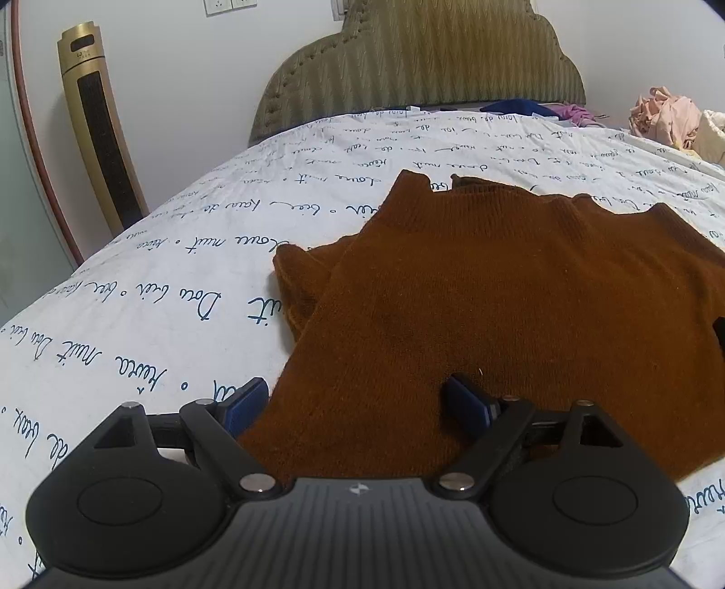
### Is it pixel x=333, y=235 or pixel x=415, y=364 that's farther from the camera?
(1) pixel x=333, y=235
(2) pixel x=415, y=364
1

### which is deeper pixel x=495, y=356 or pixel x=506, y=456
(1) pixel x=506, y=456
(2) pixel x=495, y=356
2

### Which is the closer of the two, pixel x=321, y=166 or pixel x=256, y=195?
(1) pixel x=256, y=195
(2) pixel x=321, y=166
1

